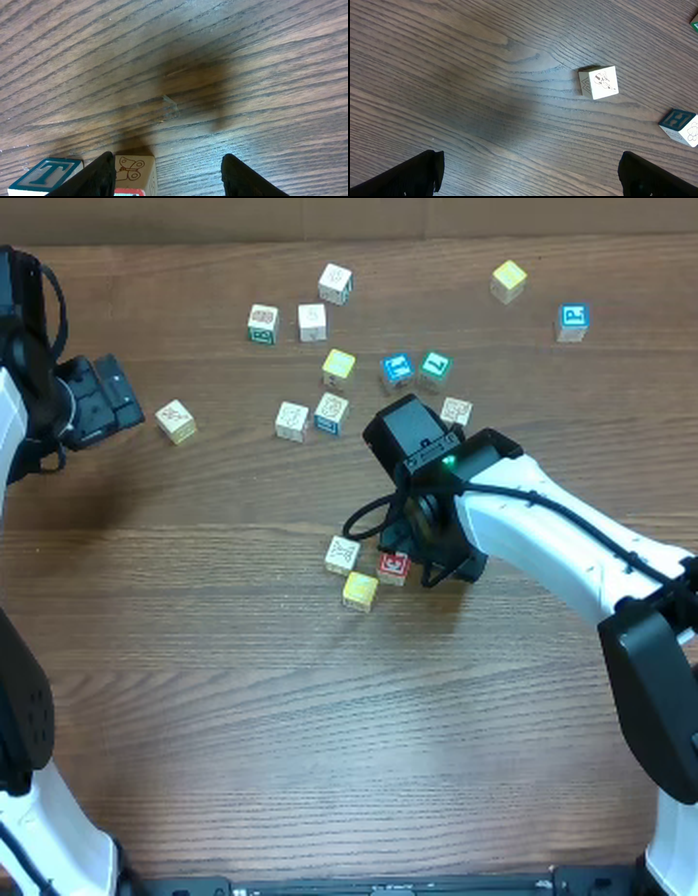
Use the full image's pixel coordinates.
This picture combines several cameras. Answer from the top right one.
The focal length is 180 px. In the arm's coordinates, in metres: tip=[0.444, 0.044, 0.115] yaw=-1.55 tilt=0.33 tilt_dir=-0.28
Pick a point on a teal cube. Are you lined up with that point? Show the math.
Teal cube: at (680, 125)
Where the gripper would land: (513, 112)
Offset right in the image ≈ 0.203 m
Offset up in the image ≈ -0.013 m
Image right, in the arm's axes = (cos(yaw), sin(yaw)) = (cos(-1.55), sin(-1.55)) = (0.021, -1.000)
Image up, in the arm's axes = (-sin(yaw), cos(yaw)) = (1.000, 0.021)
Move = offset right × image right + offset up × image up = 0.203 × (0.021, -1.000) + (-0.013) × (1.000, 0.021) = (-0.009, -0.203) m
New position = tip + move = (0.444, 0.044) + (-0.009, -0.203) = (0.435, -0.159) m
Distance to move = √((-0.009)² + (-0.203)²) = 0.203 m
Lined up (within 0.02 m)? 0.203 ≥ 0.02, so no
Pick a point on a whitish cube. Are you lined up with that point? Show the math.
Whitish cube: at (599, 82)
Where the gripper would land: (513, 112)
Offset right in the image ≈ 0.090 m
Offset up in the image ≈ 0.038 m
Image right, in the arm's axes = (cos(yaw), sin(yaw)) = (cos(-1.55), sin(-1.55)) = (0.021, -1.000)
Image up, in the arm's axes = (-sin(yaw), cos(yaw)) = (1.000, 0.021)
Move = offset right × image right + offset up × image up = 0.090 × (0.021, -1.000) + 0.038 × (1.000, 0.021) = (0.040, -0.089) m
New position = tip + move = (0.444, 0.044) + (0.040, -0.089) = (0.484, -0.045) m
Distance to move = √(0.040² + (-0.089)²) = 0.098 m
Lined up (within 0.02 m)? 0.098 ≥ 0.02, so no
